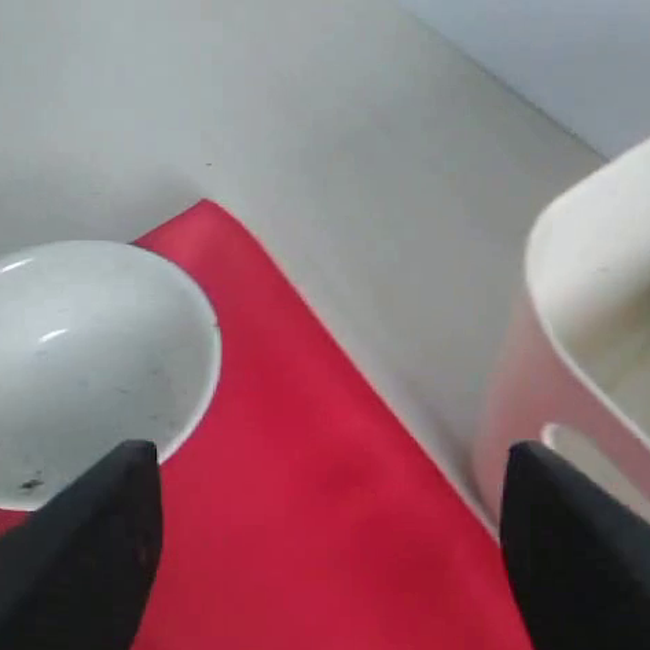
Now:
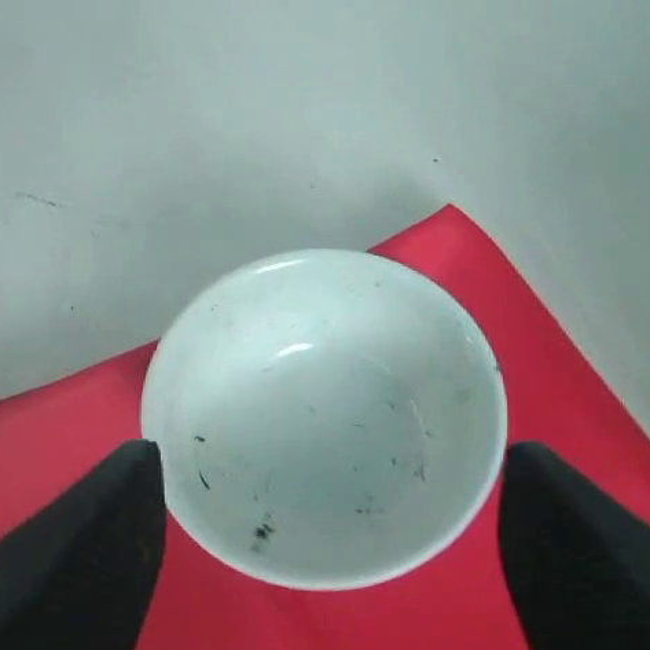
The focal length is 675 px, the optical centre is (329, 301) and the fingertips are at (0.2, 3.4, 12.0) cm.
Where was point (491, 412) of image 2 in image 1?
[210, 362]
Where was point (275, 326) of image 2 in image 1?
[40, 312]
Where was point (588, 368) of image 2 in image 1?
[319, 326]
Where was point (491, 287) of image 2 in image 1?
[241, 266]
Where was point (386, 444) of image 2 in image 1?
[149, 404]
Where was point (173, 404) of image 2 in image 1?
out of view
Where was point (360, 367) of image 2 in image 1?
[125, 342]
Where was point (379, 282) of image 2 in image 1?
[125, 266]
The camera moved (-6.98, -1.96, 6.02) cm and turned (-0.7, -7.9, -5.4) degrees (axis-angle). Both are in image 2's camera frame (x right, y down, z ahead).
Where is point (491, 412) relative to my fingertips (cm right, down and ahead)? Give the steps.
In image 1: (210, 362)
Lens distortion: small
Corrected for the turn = (210, 362) rotated by (0.7, 7.9, 5.4) degrees = (299, 346)
Shift in x = 299 − 491 = -192 px
Pixels from centre = 299 − 329 = -30 px
Depth = (focal length × move right − pixels from centre × move ahead) ÷ shift = (675 × (-6.98) − (-30) × 6.02) ÷ (-192) = (-4711.5 − (-180.6)) ÷ (-192) = -4530.9 ÷ (-192) = 23.6 cm
Right of the camera = (x − centre x) × depth ÷ focal length = (491 − 329) × 23.6 ÷ 675 = 5.7 cm
Down from the camera = (y − centre y) × depth ÷ focal length = (412 − 301) × 23.6 ÷ 675 = 3.9 cm
Offset = (right, down, depth) − fingertips = (5.7, 3.9, 23.6) − (0.2, 3.4, 12.0) = (5.5, 0.5, 11.6) cm
Between the fingers? no
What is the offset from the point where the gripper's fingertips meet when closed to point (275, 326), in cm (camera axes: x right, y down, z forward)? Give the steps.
In image 1: (40, 312)
Lens distortion: small
Corrected for the turn = (40, 312) rotated by (0.7, 7.9, 5.4) degrees = (145, 282)
Shift in x = 145 − 275 = -130 px
Pixels from centre = 145 − 329 = -184 px
Depth = (focal length × move right − pixels from centre × move ahead) ÷ shift = (675 × (-6.98) − (-184) × 6.02) ÷ (-130) = (-4711.5 − (-1107.68)) ÷ (-130) = -3603.82 ÷ (-130) = 27.7 cm
Right of the camera = (x − centre x) × depth ÷ focal length = (275 − 329) × 27.7 ÷ 675 = -2.2 cm
Down from the camera = (y − centre y) × depth ÷ focal length = (326 − 301) × 27.7 ÷ 675 = 1.0 cm
Offset = (right, down, depth) − fingertips = (-2.2, 1.0, 27.7) − (0.2, 3.4, 12.0) = (-2.4, -2.4, 15.7) cm
Between the fingers? no
